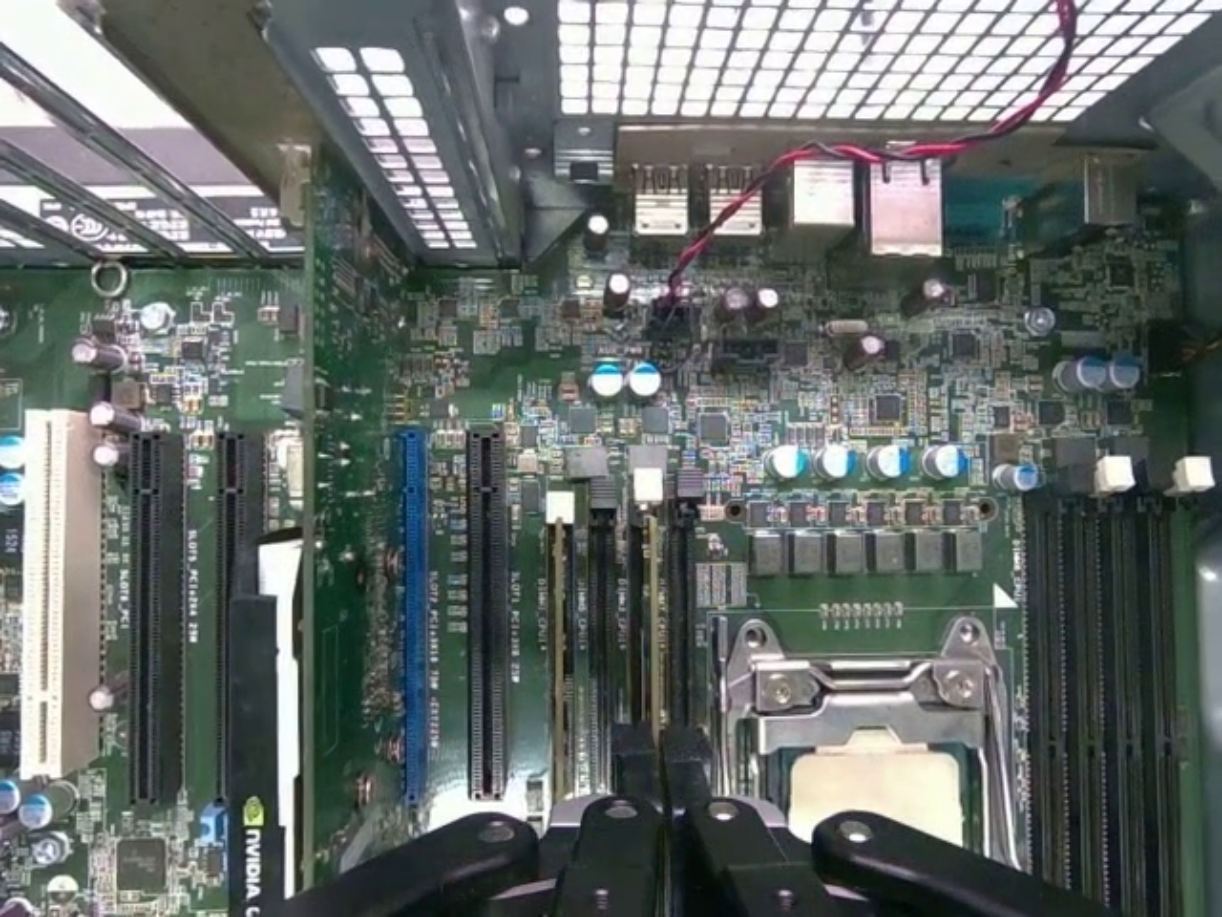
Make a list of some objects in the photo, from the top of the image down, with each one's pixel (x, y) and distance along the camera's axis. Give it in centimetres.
1. cylindrical capacitor: [596, 228], 18.4 cm
2. cylindrical capacitor: [617, 285], 18.3 cm
3. cylindrical capacitor: [865, 350], 18.7 cm
4. cylindrical capacitor: [84, 352], 17.8 cm
5. cylindrical capacitor: [1087, 373], 19.1 cm
6. cylindrical capacitor: [606, 381], 18.6 cm
7. cylindrical capacitor: [644, 381], 18.7 cm
8. cylindrical capacitor: [104, 415], 17.8 cm
9. blue expansion slot: [411, 442], 18.4 cm
10. cylindrical capacitor: [883, 461], 18.9 cm
11. cylindrical capacitor: [946, 461], 19.0 cm
12. black expansion slot: [241, 461], 18.3 cm
13. cylindrical capacitor: [833, 461], 18.9 cm
14. cylindrical capacitor: [785, 463], 18.9 cm
15. black expansion slot: [157, 469], 18.3 cm
16. black memory slot: [485, 470], 18.9 cm
17. cylindrical capacitor: [1011, 478], 19.1 cm
18. white expansion slot: [62, 549], 17.4 cm
19. cylindrical capacitor: [39, 810], 17.8 cm
20. cylindrical capacitor: [50, 849], 18.5 cm

